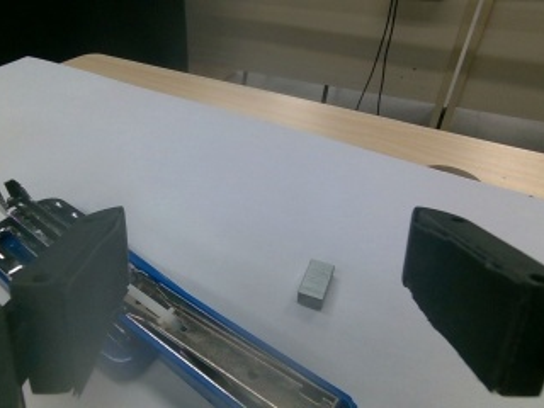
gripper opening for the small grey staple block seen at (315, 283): 13 mm.
